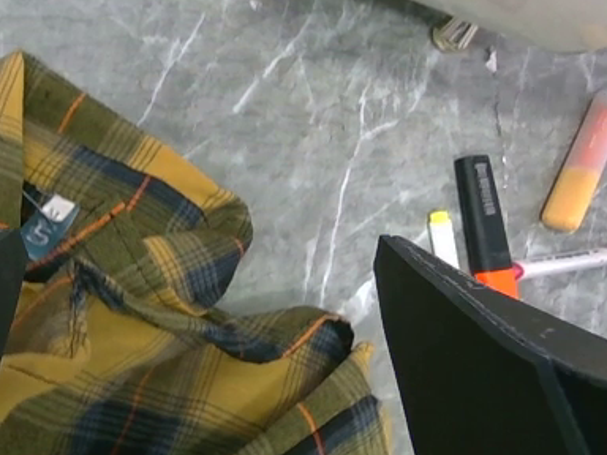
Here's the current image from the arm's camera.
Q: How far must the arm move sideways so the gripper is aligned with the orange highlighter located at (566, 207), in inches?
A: 9.1 in right
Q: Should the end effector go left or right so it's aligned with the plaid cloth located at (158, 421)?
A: Left
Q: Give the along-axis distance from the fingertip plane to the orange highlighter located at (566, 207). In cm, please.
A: Roughly 16.1 cm
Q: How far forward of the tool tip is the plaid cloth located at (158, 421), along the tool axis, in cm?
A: Roughly 1.2 cm
